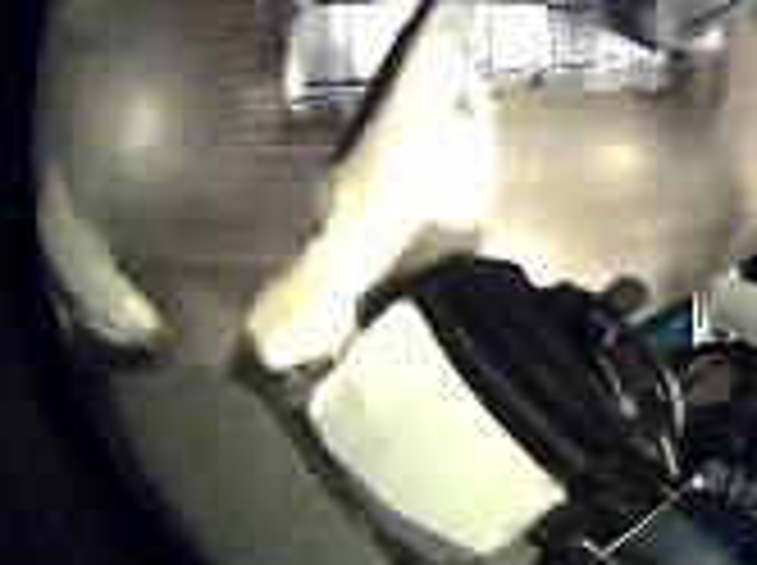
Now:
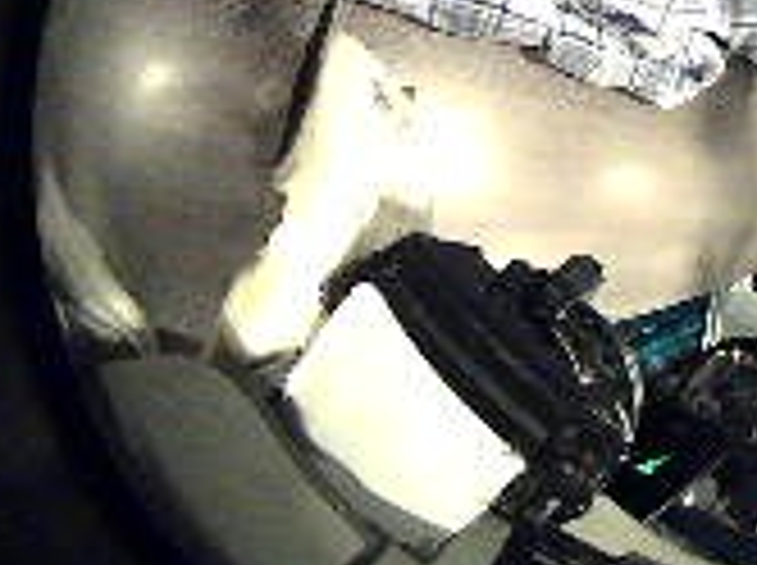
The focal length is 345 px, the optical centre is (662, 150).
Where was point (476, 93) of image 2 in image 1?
hidden
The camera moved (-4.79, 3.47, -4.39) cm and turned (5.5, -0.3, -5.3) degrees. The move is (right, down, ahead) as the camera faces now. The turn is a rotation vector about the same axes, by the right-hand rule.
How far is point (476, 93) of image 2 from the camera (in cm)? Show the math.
In image 1: hidden, so can't triangulate
Depth ~ 17.1 cm
